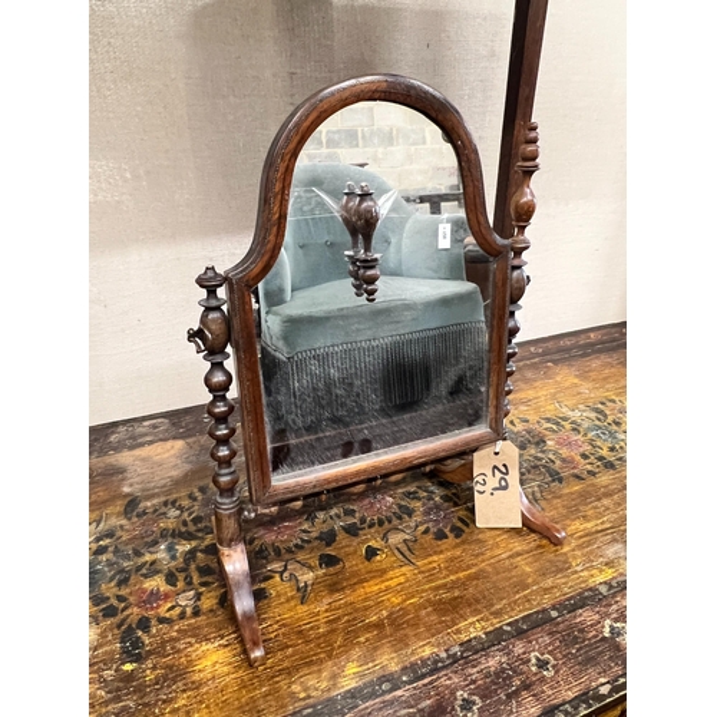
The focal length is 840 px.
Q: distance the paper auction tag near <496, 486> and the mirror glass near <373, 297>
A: Approximately 23.4 centimeters.
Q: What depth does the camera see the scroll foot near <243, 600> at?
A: Approximately 68.7 centimeters.
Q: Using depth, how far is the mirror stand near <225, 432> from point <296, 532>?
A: Approximately 17.0 centimeters.
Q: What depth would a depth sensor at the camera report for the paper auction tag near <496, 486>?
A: Approximately 78.8 centimeters.
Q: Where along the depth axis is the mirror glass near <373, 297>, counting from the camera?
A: Approximately 68.1 centimeters.
